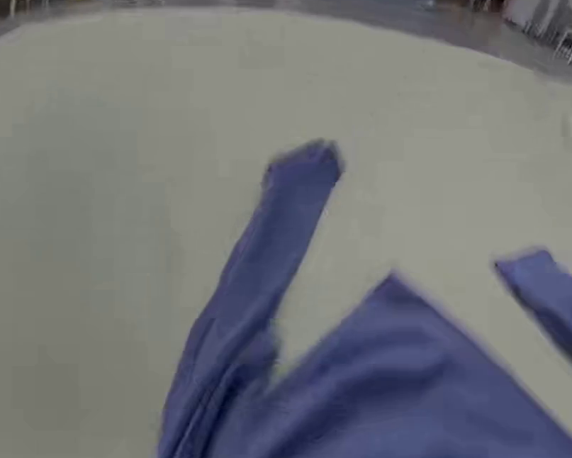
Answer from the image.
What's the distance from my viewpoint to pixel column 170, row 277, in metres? It's about 0.327 m away.
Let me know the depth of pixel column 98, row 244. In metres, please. It's 0.356 m away.
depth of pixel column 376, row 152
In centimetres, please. I'd estimate 49.9 cm.
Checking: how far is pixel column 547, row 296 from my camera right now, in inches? Pixel column 547, row 296 sits about 12.6 in away.
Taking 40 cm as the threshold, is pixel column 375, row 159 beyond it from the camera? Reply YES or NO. YES
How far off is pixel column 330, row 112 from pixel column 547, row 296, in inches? Somewhere around 15.5 in.
